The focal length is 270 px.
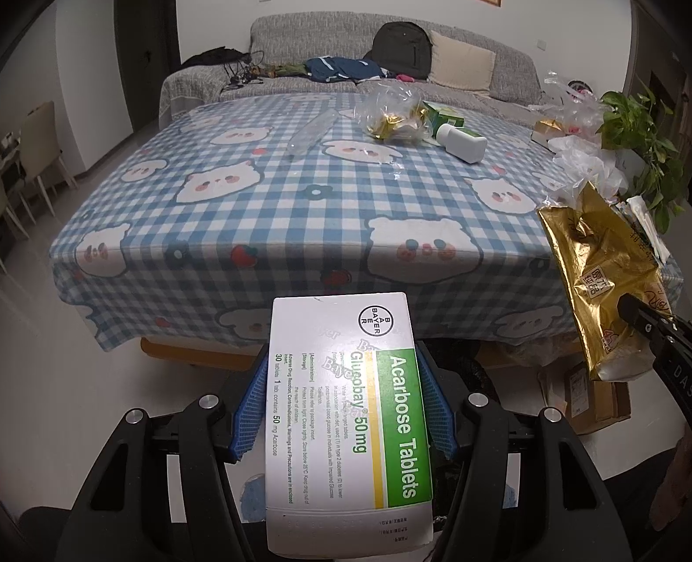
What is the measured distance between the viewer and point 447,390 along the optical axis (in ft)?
0.27

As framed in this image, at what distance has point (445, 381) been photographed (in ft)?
0.28

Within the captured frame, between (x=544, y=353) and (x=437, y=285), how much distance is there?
0.35 metres

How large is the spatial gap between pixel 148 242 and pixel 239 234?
9.7cm

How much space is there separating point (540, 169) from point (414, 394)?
499 millimetres

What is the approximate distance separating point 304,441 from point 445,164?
0.35m

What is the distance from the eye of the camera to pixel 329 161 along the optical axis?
0.30 metres

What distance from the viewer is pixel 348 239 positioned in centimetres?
21.0

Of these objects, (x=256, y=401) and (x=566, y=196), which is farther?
(x=566, y=196)

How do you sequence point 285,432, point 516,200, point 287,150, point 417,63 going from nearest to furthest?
point 285,432, point 516,200, point 287,150, point 417,63

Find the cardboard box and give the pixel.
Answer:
(594, 391)

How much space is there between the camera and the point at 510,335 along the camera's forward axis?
324 millimetres

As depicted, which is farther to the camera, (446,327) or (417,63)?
(417,63)

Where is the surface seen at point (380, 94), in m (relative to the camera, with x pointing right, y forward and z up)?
(0.052, 0.325, 0.275)

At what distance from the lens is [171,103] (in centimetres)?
82.3

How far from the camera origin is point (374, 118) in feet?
1.11

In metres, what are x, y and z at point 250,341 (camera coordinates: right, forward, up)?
(-0.121, 0.321, -0.077)

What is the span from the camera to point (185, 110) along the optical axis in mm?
870
